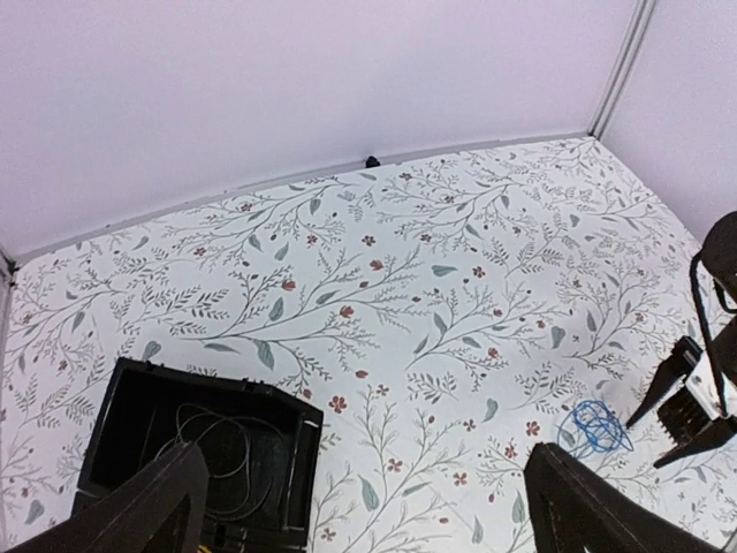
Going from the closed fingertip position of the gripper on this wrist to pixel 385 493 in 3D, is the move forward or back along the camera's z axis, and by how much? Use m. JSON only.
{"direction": "forward", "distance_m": 0.215}

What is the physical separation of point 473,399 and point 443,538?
0.141 m

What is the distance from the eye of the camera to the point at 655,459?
0.323 meters

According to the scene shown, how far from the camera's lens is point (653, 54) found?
0.565 meters

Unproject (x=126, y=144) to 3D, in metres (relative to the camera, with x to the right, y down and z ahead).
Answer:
(-0.306, -0.162, 0.423)

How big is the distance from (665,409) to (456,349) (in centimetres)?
22.8

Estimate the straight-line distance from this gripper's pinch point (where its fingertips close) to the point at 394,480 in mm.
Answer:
262

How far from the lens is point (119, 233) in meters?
0.473

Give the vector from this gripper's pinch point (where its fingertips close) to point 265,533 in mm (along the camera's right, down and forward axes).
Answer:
(-70, 132, 133)

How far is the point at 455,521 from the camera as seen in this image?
294mm

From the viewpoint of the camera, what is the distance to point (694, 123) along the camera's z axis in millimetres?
538

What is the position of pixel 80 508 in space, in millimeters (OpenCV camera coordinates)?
(-214, 178, 203)

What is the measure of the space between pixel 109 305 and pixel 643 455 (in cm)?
63.9

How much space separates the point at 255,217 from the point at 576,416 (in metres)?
0.459

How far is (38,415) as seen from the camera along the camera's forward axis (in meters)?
0.307

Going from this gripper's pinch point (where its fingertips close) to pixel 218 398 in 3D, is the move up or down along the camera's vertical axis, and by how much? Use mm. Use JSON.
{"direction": "down", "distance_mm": 54}

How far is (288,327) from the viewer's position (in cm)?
40.7

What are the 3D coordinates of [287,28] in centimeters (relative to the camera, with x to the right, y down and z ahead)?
(-9.3, -29.1, 40.4)

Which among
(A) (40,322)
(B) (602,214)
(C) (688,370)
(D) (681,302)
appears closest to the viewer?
(C) (688,370)

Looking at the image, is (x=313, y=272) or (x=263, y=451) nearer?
(x=263, y=451)

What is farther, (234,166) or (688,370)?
(234,166)

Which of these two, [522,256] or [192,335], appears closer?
[192,335]

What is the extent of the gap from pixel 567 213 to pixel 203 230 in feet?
1.755

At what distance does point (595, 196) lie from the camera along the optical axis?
1.958 ft

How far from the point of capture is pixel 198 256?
1.501ft

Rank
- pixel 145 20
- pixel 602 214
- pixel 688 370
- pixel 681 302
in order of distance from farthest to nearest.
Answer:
pixel 602 214, pixel 681 302, pixel 145 20, pixel 688 370

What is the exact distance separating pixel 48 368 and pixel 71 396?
0.184 ft
